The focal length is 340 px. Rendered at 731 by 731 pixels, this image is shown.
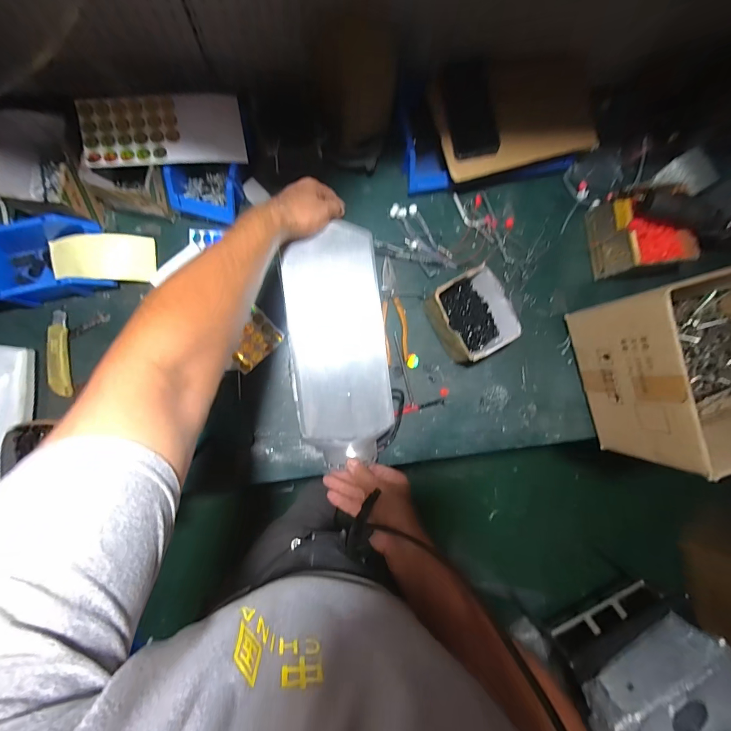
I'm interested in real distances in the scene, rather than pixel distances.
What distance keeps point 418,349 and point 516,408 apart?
0.238 metres

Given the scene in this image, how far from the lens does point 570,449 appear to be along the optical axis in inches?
55.96

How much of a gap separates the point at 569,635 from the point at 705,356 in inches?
38.71

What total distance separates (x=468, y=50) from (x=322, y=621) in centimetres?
82.1

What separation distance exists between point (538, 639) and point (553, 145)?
5.410 feet

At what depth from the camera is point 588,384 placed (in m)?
0.688

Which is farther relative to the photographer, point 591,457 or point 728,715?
point 591,457

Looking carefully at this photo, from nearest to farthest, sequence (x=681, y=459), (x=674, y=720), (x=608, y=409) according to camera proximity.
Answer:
(x=681, y=459) → (x=608, y=409) → (x=674, y=720)

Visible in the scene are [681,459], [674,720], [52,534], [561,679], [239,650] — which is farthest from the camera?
[561,679]

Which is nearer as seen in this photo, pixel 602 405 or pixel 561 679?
pixel 602 405

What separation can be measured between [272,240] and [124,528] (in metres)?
0.310

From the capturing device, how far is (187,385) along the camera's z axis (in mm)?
262

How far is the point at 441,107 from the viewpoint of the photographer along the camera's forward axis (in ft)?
2.035

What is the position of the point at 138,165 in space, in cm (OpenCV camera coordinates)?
(-36.5, -32.2, 55.3)

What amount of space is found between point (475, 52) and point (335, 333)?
0.540 m

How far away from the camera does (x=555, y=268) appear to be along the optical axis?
71.9 cm

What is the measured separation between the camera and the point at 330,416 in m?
0.463

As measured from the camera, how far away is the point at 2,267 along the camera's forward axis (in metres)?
0.576

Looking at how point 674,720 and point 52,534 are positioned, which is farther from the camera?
point 674,720

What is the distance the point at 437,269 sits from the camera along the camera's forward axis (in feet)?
2.258

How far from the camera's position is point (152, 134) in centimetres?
54.7

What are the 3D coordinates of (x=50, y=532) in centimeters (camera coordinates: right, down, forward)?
(-14.5, 7.7, 15.8)

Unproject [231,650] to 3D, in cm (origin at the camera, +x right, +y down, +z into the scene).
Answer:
(-7.7, 16.3, 19.7)
